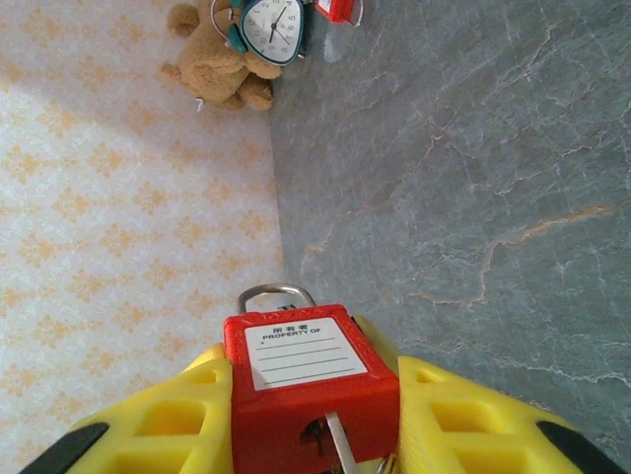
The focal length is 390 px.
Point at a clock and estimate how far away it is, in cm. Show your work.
Pixel: (272, 24)
Opposite edges: (229, 33), (302, 33)
Apparent span = 302 - 229 = 73 px
Real span ≈ 8.9 cm
Depth = focal length × real span / apparent span = 390 × 8.9 / 73 = 47.5 cm
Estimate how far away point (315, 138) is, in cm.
50.5
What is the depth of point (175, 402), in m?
0.07
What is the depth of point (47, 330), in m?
0.65
